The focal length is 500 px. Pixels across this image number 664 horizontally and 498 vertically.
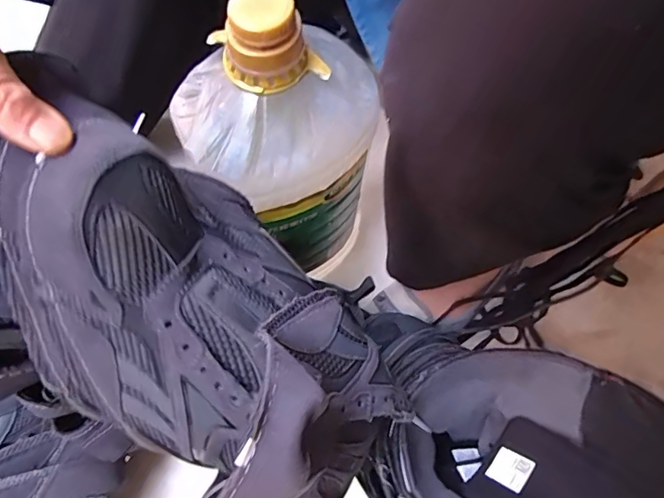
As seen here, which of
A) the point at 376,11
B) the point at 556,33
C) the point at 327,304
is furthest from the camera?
the point at 376,11

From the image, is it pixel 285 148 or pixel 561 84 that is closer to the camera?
pixel 561 84

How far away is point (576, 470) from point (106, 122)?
0.375 m

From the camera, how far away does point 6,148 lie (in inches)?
8.55

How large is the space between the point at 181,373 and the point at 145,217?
0.080 m

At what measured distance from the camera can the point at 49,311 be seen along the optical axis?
9.04 inches

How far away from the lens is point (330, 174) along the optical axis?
0.381 m

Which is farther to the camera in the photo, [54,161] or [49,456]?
[49,456]

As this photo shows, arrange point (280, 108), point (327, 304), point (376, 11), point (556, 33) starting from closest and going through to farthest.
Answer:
point (556, 33) → point (327, 304) → point (280, 108) → point (376, 11)

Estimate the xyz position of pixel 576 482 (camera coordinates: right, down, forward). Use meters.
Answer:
(0.170, 0.164, 0.351)

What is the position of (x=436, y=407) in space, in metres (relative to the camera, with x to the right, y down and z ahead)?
(0.083, 0.127, 0.396)

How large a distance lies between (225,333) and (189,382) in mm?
31

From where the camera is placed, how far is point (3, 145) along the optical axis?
21.8 cm

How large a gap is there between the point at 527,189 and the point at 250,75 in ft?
0.643

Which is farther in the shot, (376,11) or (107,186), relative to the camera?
(376,11)

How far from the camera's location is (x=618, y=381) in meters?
0.353

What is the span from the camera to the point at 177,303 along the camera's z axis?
23.6 cm

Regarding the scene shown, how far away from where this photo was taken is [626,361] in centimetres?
58.5

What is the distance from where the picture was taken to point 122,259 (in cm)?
22.1

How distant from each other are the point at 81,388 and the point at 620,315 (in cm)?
59.0

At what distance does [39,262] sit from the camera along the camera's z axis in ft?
0.710

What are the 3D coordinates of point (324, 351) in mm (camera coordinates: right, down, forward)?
(-5, 58, 278)
